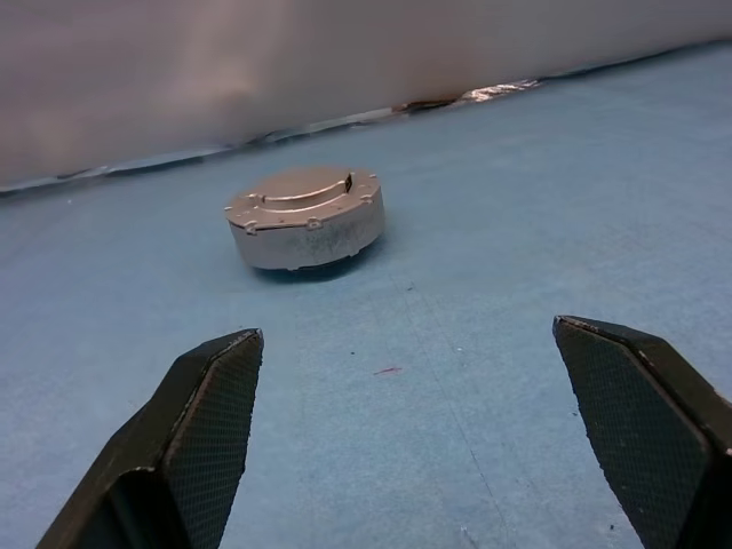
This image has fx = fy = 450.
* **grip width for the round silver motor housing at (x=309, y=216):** 86 mm
